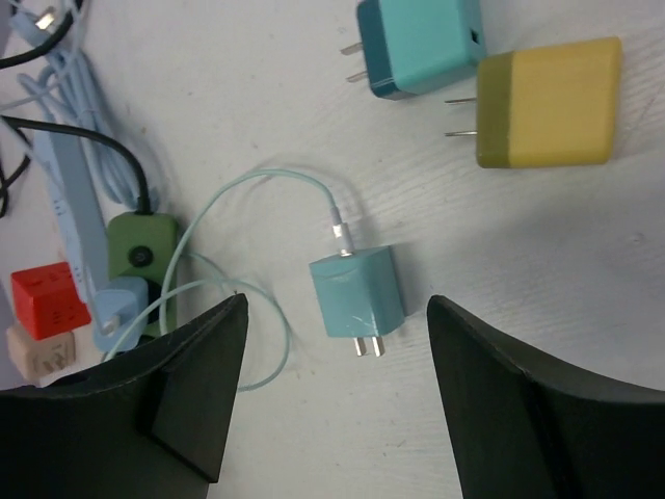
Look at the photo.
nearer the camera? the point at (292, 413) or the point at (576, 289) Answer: the point at (576, 289)
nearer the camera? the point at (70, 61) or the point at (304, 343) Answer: the point at (304, 343)
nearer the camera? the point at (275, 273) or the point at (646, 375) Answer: the point at (646, 375)
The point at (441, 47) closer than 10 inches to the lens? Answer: yes
